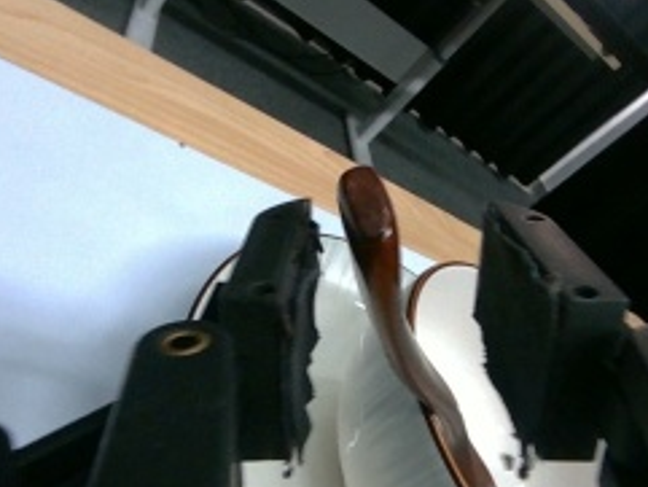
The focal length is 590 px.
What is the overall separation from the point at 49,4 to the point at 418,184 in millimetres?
1841

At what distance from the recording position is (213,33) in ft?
5.82

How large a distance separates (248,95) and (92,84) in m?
1.43

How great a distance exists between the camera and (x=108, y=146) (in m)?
0.24

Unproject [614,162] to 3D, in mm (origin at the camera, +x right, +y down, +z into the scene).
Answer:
(737, -205, 1448)

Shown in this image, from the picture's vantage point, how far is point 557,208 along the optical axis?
1.54m

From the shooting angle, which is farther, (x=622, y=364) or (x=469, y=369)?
(x=469, y=369)

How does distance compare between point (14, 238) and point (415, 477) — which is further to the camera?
point (14, 238)

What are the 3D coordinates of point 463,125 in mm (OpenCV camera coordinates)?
(604, -511, 2487)

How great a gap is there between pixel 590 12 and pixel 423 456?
3.977 ft

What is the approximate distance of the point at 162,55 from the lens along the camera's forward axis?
1.51m

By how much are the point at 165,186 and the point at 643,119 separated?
4.822 feet

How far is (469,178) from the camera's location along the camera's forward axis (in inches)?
96.60

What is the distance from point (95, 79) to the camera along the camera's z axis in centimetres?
28.8

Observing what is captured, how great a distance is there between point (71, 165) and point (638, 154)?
1.49m

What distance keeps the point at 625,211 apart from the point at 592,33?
1.515 ft

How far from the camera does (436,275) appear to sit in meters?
0.19

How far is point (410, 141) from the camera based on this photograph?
2.30 metres

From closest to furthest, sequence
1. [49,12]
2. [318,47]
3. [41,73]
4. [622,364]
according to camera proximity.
[622,364] < [41,73] < [49,12] < [318,47]

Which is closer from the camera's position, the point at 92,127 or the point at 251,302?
the point at 251,302

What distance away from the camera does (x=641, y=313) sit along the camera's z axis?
1387 millimetres

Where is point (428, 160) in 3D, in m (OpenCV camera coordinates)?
(0.418, -0.332, 2.304)

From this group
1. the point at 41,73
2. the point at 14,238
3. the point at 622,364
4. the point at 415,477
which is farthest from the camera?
the point at 41,73
